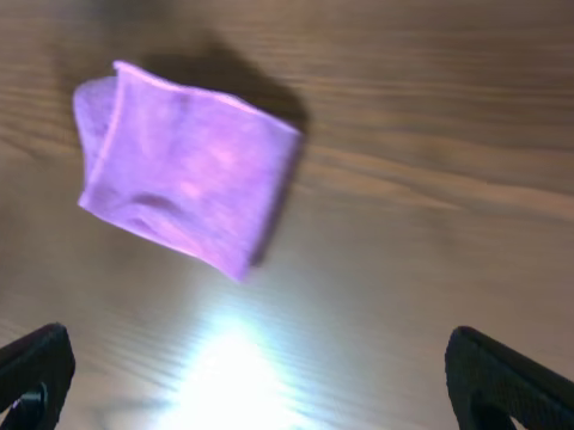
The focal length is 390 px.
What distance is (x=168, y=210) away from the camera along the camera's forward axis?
0.290 m

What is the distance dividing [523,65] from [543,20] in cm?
3.2

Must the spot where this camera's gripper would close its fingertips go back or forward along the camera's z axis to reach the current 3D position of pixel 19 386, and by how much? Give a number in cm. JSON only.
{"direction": "back", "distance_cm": 2.2}

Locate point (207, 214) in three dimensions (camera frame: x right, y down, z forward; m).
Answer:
(-0.059, 0.000, 0.283)

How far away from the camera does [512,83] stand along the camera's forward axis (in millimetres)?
279

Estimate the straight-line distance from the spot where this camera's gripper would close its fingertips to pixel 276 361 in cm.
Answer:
21.8

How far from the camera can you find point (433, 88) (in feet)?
0.945

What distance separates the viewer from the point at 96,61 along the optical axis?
1.130 feet

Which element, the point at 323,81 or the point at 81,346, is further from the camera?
the point at 81,346

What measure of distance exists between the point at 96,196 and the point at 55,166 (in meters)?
0.090

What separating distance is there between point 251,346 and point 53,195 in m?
0.231

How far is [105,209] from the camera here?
29.7 centimetres

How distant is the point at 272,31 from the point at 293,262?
0.187 meters

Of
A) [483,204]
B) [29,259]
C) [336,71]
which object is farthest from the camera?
[29,259]

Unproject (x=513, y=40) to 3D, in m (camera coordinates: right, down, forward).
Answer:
(0.156, -0.121, 0.280)

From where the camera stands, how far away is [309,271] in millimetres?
297

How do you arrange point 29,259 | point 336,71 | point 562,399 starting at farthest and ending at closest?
point 29,259
point 336,71
point 562,399

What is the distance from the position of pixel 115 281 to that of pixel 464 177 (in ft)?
0.951

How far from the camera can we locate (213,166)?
28.0 centimetres

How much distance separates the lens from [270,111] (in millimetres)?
310

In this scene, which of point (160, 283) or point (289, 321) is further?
point (160, 283)

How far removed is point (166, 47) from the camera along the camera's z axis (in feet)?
1.087

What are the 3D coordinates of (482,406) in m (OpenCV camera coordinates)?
(0.040, 0.039, 0.082)

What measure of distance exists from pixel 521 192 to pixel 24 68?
0.446 metres

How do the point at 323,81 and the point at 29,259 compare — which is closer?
the point at 323,81

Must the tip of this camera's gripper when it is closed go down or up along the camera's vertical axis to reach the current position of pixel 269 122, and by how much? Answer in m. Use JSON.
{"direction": "up", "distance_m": 0.098}

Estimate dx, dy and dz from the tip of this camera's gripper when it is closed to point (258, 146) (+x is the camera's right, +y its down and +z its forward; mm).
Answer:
(-11, -82, 173)
